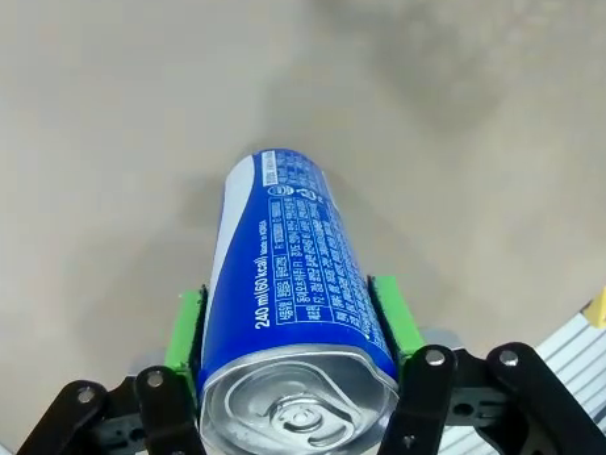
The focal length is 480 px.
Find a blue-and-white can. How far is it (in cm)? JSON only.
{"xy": [297, 367], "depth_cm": 9.4}
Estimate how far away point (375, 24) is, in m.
0.219
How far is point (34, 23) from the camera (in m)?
0.223
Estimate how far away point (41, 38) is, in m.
0.225
